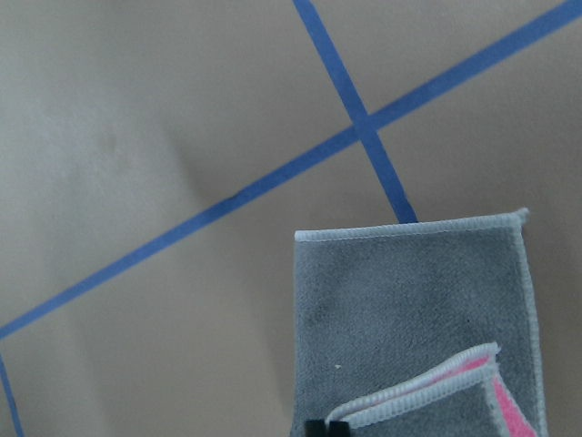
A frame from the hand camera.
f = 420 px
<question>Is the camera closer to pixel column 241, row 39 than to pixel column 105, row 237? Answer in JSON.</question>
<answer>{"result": true}</answer>
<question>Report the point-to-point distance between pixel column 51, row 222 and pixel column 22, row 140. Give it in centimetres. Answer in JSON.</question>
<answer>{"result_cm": 8.1}</answer>
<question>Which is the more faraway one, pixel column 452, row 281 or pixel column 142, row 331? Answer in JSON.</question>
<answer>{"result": "pixel column 142, row 331"}</answer>
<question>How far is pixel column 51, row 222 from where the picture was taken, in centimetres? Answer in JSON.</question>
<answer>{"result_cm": 35.7}</answer>
